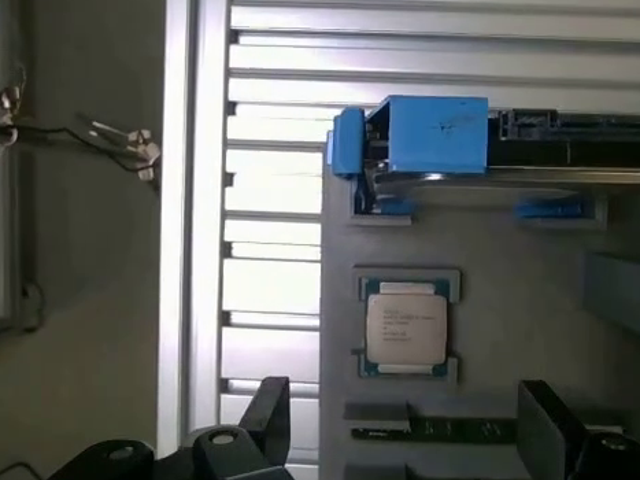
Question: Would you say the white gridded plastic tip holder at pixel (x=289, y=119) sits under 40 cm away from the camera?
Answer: I can't tell, because I don't see any white gridded plastic tip holder.

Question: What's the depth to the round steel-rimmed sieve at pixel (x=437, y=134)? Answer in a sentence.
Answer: I can't tell, because I don't see any round steel-rimmed sieve.

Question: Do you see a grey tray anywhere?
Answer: Yes.

